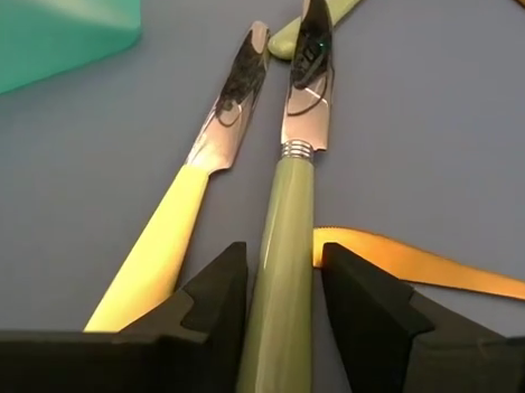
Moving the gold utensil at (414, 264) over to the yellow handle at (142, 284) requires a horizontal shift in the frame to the left.
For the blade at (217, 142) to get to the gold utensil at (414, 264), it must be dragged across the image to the right.
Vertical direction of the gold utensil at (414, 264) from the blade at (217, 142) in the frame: down
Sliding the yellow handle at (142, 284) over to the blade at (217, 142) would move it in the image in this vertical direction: up.
